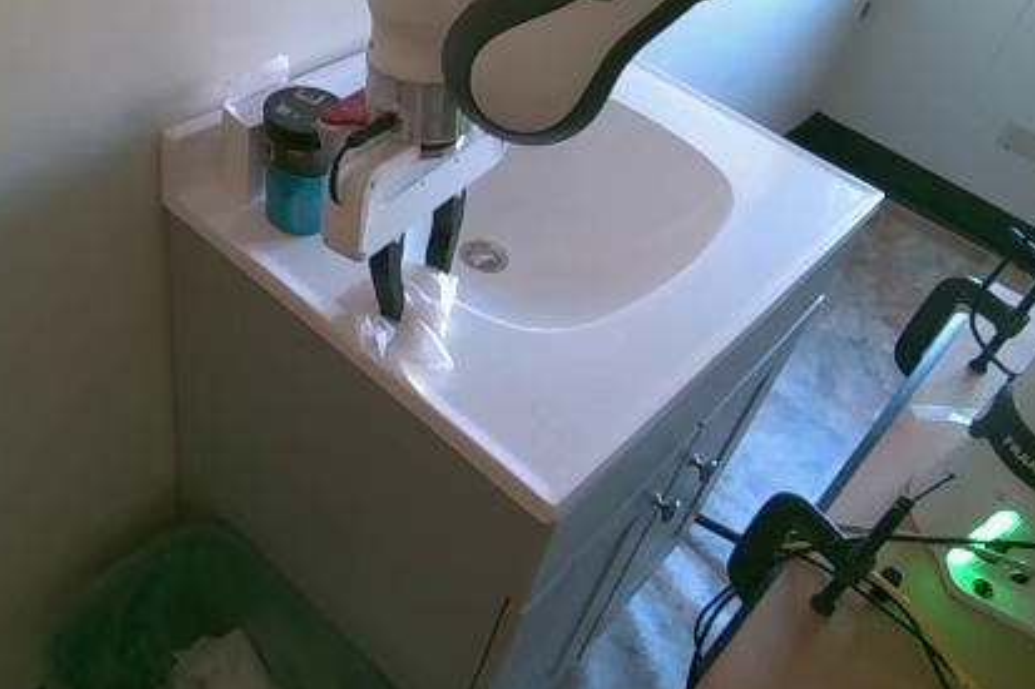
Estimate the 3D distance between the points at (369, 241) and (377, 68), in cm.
12.2
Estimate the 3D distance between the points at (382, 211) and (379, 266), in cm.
7.5
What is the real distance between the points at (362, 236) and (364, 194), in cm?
3.4
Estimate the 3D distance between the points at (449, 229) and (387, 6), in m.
0.227
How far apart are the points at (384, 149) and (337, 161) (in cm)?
4.5
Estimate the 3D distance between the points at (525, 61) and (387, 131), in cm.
16.6
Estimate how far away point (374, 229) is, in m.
0.717
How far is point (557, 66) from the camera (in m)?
0.557
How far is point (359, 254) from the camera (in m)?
0.715
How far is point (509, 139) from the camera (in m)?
0.599
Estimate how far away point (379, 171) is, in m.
0.692
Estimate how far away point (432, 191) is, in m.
0.762
